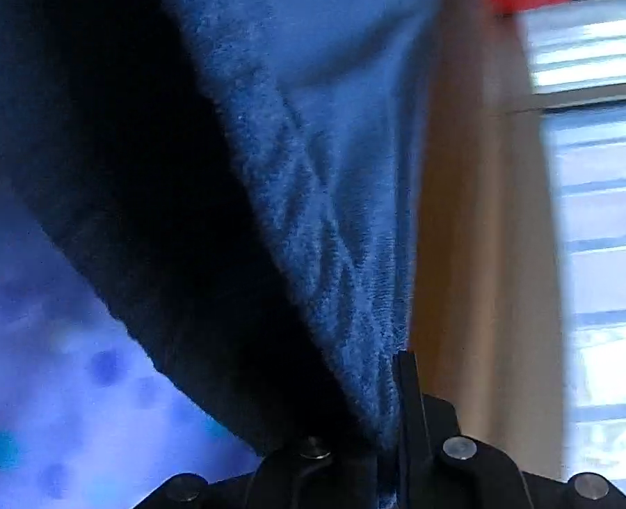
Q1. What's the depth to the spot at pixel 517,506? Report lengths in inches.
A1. 2.1 in

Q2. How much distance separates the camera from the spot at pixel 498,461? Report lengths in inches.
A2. 2.6 in

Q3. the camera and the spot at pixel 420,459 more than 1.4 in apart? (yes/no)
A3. yes

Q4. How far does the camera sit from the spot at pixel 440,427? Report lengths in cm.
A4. 8.4 cm

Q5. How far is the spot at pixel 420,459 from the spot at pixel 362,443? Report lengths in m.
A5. 0.015 m

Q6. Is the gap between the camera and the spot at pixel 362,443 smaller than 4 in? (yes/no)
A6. yes

